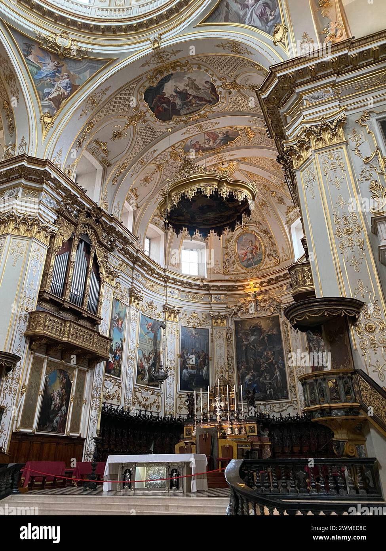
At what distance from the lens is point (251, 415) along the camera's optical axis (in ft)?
46.8

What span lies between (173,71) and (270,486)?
43.2 feet

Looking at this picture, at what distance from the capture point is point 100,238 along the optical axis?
14.4 metres

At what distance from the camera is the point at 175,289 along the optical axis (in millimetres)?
19141

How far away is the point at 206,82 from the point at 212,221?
535cm

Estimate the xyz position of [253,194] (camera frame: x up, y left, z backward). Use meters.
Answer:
(2.47, -1.87, -11.73)

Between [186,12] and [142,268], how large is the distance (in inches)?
389

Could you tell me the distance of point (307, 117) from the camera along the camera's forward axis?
28.1 ft

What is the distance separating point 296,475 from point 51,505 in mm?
3907

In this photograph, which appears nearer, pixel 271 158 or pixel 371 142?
pixel 371 142

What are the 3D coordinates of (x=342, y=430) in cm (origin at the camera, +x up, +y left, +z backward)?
(-228, -221, -565)

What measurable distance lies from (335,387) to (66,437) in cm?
847

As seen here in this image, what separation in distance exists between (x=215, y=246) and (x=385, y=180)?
13560mm

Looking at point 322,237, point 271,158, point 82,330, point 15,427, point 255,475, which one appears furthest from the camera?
point 271,158

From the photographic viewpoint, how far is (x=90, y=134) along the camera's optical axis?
46.2ft

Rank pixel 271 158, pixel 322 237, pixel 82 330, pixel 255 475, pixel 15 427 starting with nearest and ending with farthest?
pixel 255 475
pixel 322 237
pixel 15 427
pixel 82 330
pixel 271 158

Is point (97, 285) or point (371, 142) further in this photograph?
point (97, 285)

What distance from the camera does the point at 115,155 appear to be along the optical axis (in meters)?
15.8

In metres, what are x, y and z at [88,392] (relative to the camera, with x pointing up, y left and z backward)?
(-3.81, 3.39, -12.45)

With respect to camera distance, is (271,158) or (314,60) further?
(271,158)

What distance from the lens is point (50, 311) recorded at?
11.2m

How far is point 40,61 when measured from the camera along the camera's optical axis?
12.6 metres

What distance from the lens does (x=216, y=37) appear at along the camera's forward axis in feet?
39.1
